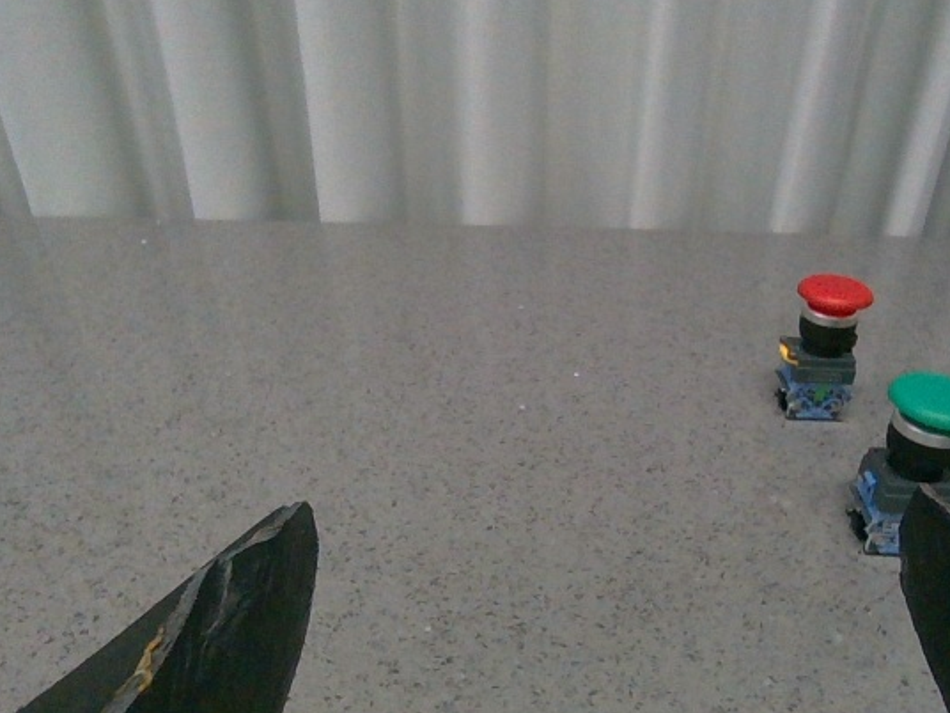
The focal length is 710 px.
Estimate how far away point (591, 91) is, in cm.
64.8
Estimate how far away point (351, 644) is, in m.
0.263
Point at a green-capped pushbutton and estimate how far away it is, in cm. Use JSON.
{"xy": [947, 405], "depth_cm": 27.6}
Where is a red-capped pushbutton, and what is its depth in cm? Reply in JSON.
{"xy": [837, 297], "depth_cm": 36.5}
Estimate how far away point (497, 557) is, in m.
0.304
